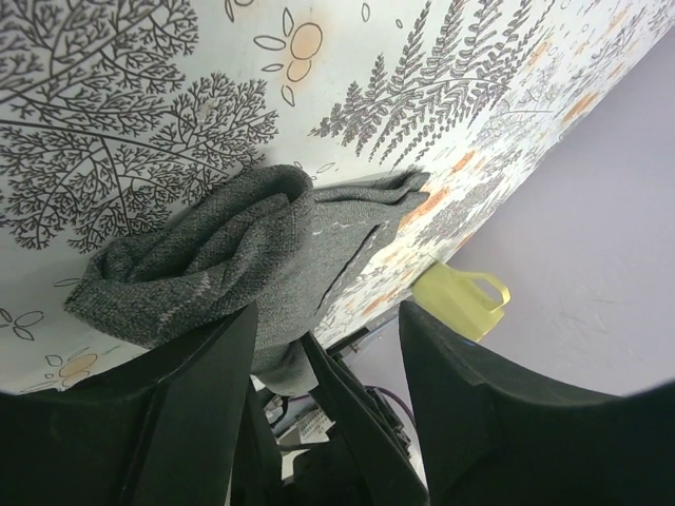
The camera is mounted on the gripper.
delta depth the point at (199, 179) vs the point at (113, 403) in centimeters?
6.4cm

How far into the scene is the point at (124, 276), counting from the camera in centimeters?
12.1cm

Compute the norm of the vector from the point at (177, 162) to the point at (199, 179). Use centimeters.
1.1cm

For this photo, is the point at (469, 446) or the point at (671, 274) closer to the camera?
the point at (469, 446)

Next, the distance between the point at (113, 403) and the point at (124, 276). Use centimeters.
7.6cm

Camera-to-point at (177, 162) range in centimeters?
10.6cm

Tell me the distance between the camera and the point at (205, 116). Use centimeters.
10.1cm

